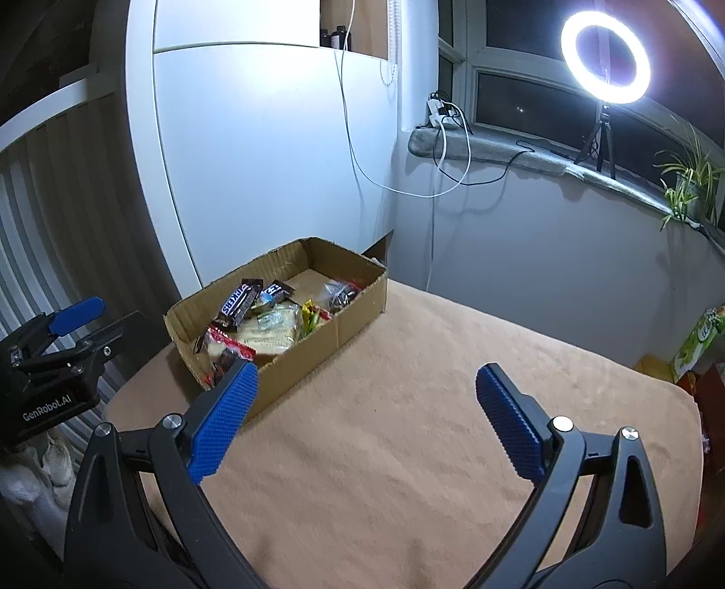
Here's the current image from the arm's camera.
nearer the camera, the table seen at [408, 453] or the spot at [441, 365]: The table seen at [408, 453]
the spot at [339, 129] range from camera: 51.3 cm
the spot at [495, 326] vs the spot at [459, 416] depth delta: 10.0 cm
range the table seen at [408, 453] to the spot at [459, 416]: 6.7 cm
